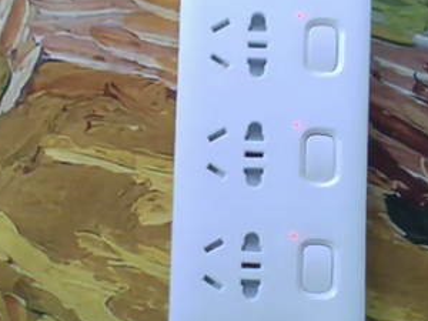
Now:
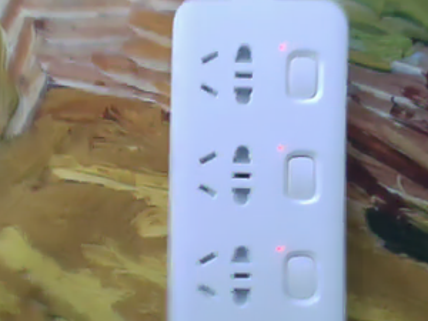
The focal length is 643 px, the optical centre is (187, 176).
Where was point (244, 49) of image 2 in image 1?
[258, 17]
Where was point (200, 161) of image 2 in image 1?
[208, 139]
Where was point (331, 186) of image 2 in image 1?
[352, 167]
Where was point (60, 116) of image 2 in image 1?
[55, 92]
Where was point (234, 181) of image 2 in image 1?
[246, 161]
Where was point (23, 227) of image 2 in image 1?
[11, 213]
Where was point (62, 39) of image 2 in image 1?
[57, 10]
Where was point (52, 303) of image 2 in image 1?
[38, 297]
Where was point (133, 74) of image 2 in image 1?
[135, 49]
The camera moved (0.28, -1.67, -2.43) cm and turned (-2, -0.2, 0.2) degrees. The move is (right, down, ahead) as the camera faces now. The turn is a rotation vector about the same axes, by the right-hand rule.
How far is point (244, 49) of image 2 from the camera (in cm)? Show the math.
In image 1: (258, 17)
Lens distortion: small
Corrected for the turn = (258, 17) rotated by (2, 0.2, -0.2) degrees = (260, -7)
Disparity in y = -7 - 49 = -56 px
Pixels from centre = -7 - 176 = -183 px
Depth = (focal length * move down - pixels from centre * move ahead) / disparity = (643 * (-1.67) - (-183) * (-2.43)) / (-56) = (-1073.81 - 444.69) / (-56) = -1518.5 / (-56) = 27.1 cm
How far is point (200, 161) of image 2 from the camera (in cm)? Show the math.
In image 1: (208, 139)
Lens distortion: small
Corrected for the turn = (208, 139) rotated by (2, 0.2, -0.2) degrees = (210, 116)
Disparity in y = 116 - 161 = -45 px
Pixels from centre = 116 - 176 = -60 px
Depth = (focal length * move down - pixels from centre * move ahead) / disparity = (643 * (-1.67) - (-60) * (-2.43)) / (-45) = (-1073.81 - 145.8) / (-45) = -1219.61 / (-45) = 27.1 cm
